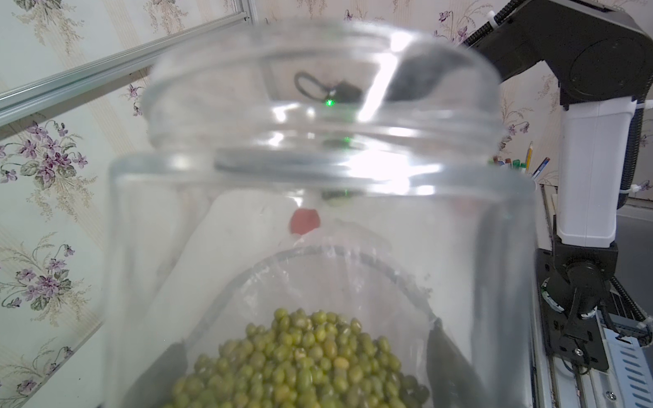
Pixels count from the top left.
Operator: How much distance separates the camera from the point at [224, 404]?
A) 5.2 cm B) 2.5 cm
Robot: A
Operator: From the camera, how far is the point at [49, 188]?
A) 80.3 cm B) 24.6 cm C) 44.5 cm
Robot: C
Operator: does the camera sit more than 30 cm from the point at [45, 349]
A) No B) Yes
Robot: B
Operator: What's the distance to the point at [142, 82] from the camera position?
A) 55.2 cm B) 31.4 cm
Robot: A
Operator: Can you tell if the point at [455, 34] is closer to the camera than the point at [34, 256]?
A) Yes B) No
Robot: B
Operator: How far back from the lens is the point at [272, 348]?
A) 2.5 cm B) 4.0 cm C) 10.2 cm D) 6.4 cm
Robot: D
